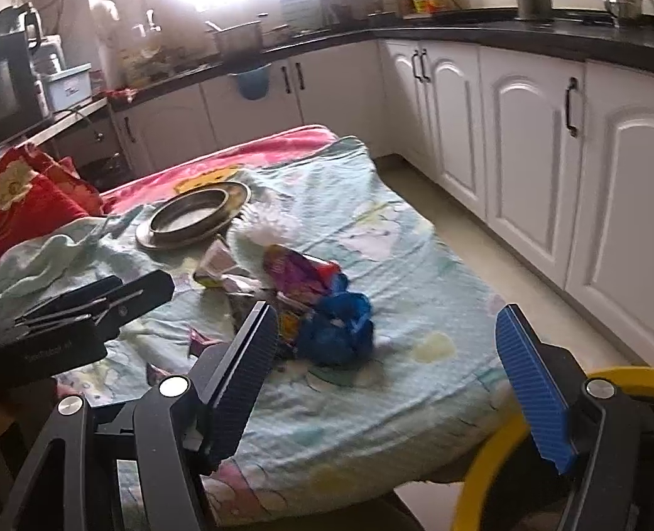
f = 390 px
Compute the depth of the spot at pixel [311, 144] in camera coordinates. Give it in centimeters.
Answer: about 75.8 centimeters
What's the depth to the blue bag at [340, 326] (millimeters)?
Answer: about 316 millimeters
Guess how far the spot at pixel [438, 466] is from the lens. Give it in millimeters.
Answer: about 251 millimeters
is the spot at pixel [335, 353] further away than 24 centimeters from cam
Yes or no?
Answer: yes
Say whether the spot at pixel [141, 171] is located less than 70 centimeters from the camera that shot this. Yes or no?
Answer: no
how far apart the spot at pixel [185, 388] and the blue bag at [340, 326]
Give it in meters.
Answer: about 0.237 meters
